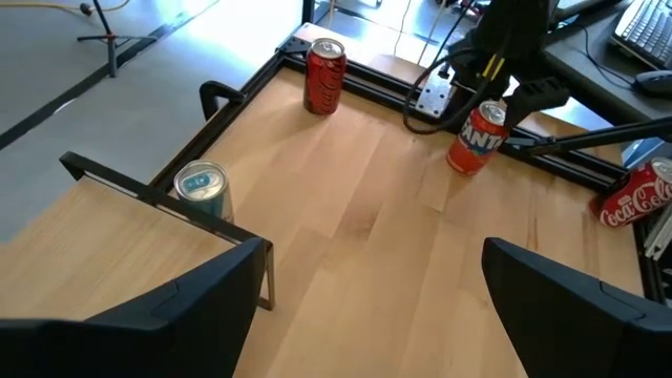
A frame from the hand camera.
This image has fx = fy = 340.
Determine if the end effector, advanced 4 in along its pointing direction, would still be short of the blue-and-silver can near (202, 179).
Yes.
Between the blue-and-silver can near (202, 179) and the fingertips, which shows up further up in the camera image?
The blue-and-silver can near (202, 179) is further up in the camera image.
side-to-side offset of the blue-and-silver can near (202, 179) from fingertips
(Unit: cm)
About 15.4 cm left.
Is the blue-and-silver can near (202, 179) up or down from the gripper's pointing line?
Move down.
